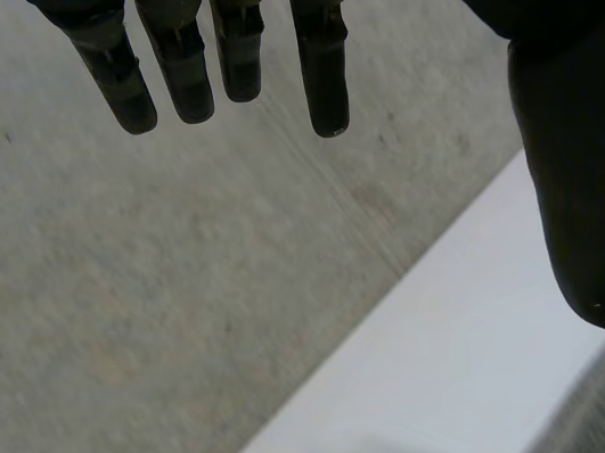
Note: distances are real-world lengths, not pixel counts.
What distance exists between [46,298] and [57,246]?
0.049 m

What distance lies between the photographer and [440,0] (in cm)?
68.0

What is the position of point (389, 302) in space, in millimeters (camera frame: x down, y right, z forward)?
(88, 101, 512)

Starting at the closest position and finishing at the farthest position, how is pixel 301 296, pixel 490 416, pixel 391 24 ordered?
pixel 490 416
pixel 301 296
pixel 391 24

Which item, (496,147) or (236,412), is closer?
(236,412)

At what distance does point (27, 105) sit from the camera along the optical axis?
0.443m

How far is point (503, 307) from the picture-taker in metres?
0.367

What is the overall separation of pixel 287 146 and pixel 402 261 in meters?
0.201

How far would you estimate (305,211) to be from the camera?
0.527m

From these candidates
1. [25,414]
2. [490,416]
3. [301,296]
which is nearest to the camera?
[490,416]

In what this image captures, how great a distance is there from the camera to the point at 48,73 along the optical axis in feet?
1.495

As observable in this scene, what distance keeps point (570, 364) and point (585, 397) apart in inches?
1.07

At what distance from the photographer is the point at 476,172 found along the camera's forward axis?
25.10 inches

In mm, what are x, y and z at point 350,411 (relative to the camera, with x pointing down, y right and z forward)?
(159, 41, 376)

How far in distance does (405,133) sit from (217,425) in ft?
1.398

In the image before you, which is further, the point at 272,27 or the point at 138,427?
the point at 272,27

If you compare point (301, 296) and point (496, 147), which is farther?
point (496, 147)

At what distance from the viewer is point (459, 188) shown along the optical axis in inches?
24.35

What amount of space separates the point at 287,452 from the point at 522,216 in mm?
352

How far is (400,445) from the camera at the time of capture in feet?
0.986

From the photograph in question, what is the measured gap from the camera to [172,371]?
439mm

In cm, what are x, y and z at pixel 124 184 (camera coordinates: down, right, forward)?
(-4.1, -17.8, 46.0)

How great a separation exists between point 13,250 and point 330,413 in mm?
321
